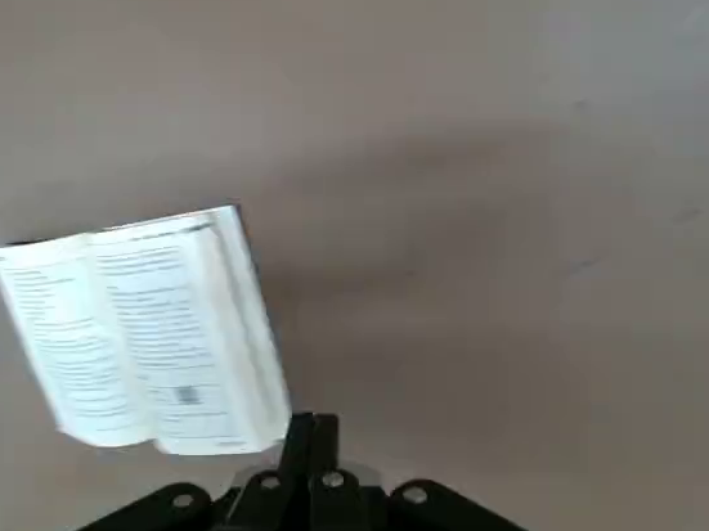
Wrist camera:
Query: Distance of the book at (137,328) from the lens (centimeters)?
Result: 48.7 centimeters
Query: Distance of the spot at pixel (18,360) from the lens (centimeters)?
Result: 62.5 centimeters
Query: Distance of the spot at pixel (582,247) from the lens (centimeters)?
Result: 35.2 centimeters
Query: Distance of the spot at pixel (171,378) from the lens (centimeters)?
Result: 49.0 centimeters
